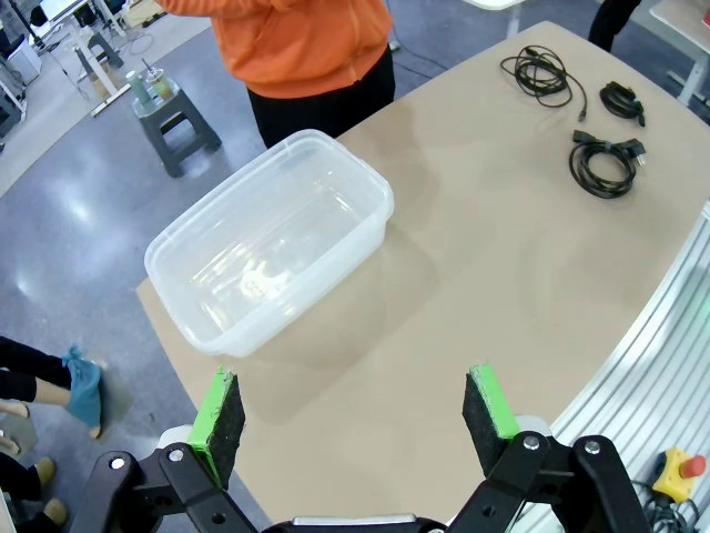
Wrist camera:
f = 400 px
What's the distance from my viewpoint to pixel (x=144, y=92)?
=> Approx. 1.609 metres.
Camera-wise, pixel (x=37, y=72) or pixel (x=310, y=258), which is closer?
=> Pixel (x=310, y=258).
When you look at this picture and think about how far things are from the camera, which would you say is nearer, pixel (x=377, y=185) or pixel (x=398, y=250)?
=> Pixel (x=377, y=185).
